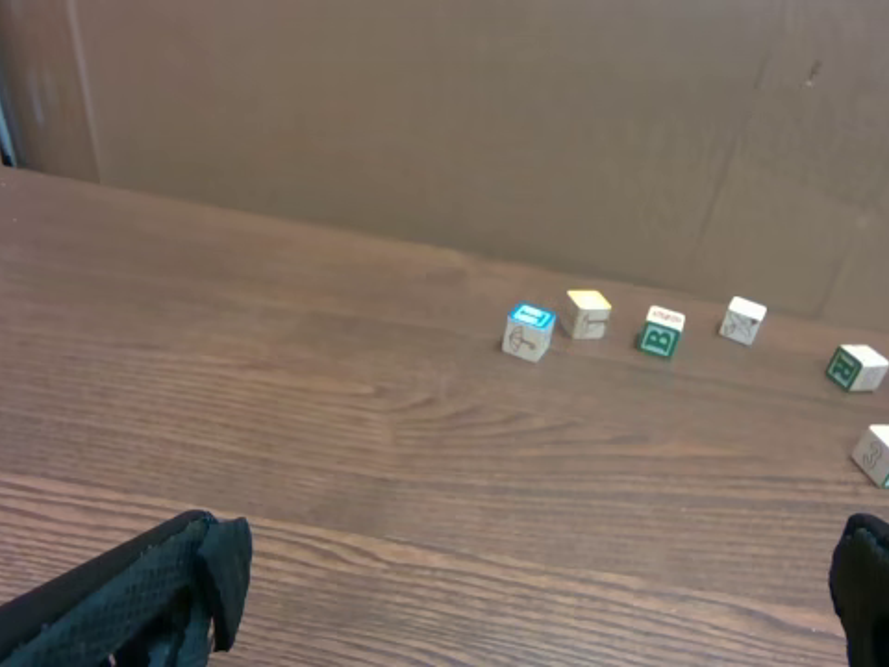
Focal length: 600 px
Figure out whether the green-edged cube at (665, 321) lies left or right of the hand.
My answer: right.

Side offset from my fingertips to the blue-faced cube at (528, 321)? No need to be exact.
I'd say 1 cm right.

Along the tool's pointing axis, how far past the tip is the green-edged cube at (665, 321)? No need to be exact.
38 cm along the approach axis.

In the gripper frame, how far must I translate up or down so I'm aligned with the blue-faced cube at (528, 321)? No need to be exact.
The up/down offset of the blue-faced cube at (528, 321) from the tool axis, in gripper coordinates, is 12 cm down.

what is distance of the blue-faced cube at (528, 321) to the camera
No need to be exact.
Somewhere near 45 cm.

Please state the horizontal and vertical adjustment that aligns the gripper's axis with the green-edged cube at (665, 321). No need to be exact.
The gripper should go 12 cm right and 14 cm down.

